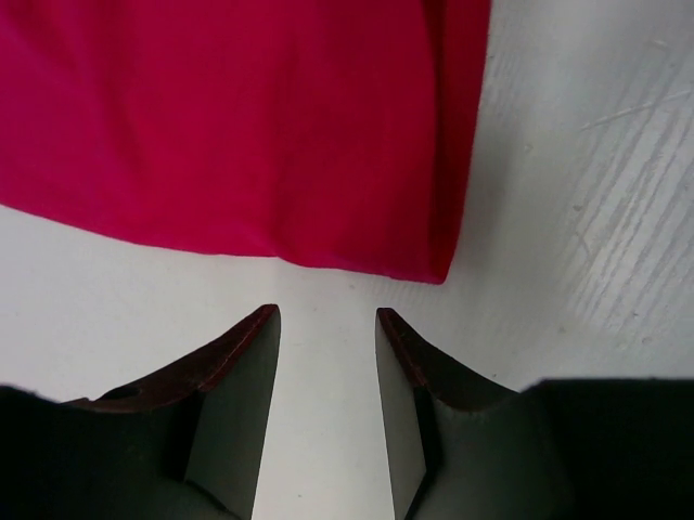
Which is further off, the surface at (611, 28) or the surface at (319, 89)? The surface at (319, 89).
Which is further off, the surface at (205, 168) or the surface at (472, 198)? The surface at (205, 168).
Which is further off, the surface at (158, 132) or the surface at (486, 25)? The surface at (158, 132).
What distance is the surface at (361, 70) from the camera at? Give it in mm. 149 mm.
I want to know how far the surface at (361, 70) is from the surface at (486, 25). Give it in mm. 43 mm.
